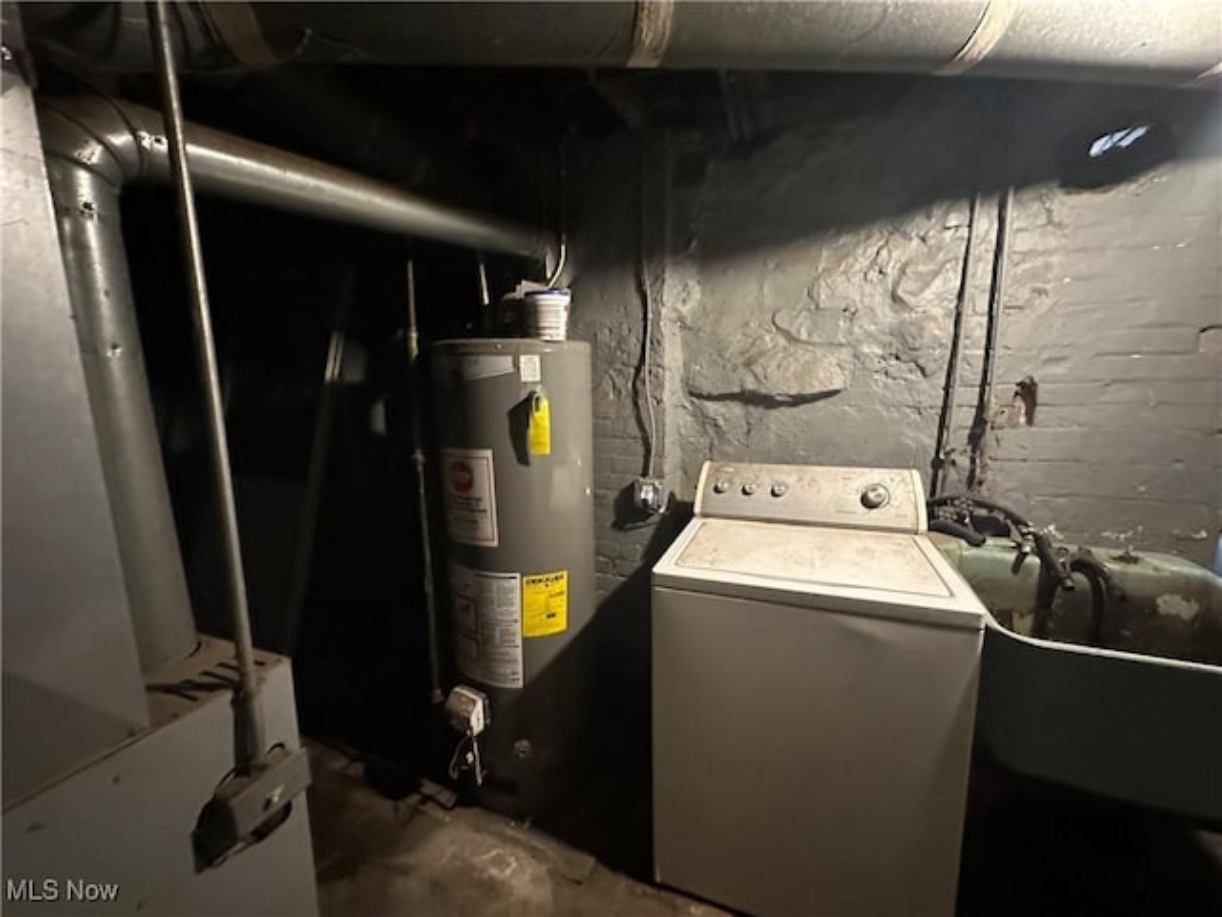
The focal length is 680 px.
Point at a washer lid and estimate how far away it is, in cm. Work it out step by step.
Location: (821, 570)
Edges: (669, 551), (970, 589)
Apparent span = √((970 − 669)² + (589 − 551)²) = 303 px
Real span ≈ 68.4 cm
Distance = focal length × real span / apparent span = 680 × 68.4 / 303 = 153.5 cm
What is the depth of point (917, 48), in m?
1.284
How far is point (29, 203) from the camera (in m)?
0.868
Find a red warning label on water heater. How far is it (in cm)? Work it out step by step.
Location: (470, 495)
Edges: (463, 449), (478, 545)
Apparent span = √((478 − 463)² + (545 − 449)²) = 97 px
Real span ≈ 25.3 cm
Distance = focal length × real span / apparent span = 680 × 25.3 / 97 = 177.4 cm
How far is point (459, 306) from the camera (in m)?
2.367
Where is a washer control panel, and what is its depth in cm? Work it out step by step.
Location: (814, 495)
Edges: (697, 488), (923, 501)
Apparent span = √((923 − 697)² + (501 − 488)²) = 226 px
Real span ≈ 62.6 cm
Distance = focal length × real span / apparent span = 680 × 62.6 / 226 = 188.4 cm
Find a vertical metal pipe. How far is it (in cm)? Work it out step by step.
Location: (121, 413)
Edges: (75, 165), (167, 661)
Apparent span = √((167 − 75)² + (661 − 165)²) = 504 px
Real span ≈ 80.6 cm
Distance = focal length × real span / apparent span = 680 × 80.6 / 504 = 108.7 cm
